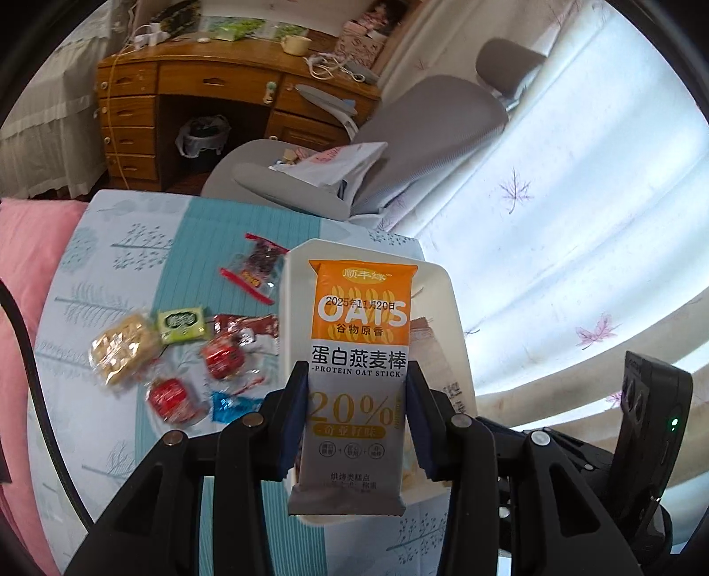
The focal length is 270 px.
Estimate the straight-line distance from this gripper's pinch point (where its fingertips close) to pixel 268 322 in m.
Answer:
0.23

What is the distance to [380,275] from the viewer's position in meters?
0.12

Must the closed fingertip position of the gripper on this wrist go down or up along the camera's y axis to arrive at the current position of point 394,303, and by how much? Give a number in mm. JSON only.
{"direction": "up", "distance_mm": 34}

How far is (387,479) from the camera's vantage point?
0.317ft

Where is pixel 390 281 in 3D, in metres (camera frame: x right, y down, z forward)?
(0.016, -0.008, 0.119)

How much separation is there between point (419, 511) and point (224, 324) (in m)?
0.39

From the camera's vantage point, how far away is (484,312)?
0.42 metres

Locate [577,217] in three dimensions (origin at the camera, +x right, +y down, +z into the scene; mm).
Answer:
(296, -109, 256)

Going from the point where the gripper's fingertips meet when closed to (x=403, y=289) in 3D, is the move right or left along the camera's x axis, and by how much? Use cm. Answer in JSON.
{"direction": "right", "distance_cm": 2.2}

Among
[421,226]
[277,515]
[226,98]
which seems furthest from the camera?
[226,98]

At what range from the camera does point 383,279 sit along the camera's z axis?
11.9 centimetres

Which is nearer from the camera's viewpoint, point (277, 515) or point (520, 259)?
point (277, 515)

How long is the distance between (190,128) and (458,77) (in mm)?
1272

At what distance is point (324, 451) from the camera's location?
3.95 inches

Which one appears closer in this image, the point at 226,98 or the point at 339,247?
the point at 339,247

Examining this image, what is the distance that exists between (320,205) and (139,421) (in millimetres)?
449

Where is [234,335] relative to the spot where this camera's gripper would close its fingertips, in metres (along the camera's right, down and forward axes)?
(-0.142, 0.007, 0.175)

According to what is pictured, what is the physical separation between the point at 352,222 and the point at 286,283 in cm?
36.4

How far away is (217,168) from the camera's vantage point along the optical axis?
2.274 ft

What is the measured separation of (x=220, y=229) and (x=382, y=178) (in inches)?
14.48

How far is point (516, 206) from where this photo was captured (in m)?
0.34

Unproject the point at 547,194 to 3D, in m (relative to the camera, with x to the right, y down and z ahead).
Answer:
(0.274, -0.149, 0.290)

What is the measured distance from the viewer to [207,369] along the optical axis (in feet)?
0.96

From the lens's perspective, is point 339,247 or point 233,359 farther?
point 339,247

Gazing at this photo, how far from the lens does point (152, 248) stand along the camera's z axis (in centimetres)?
31.9

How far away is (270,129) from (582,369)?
3.768ft

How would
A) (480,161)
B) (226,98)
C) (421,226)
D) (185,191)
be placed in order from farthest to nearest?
(185,191), (226,98), (421,226), (480,161)
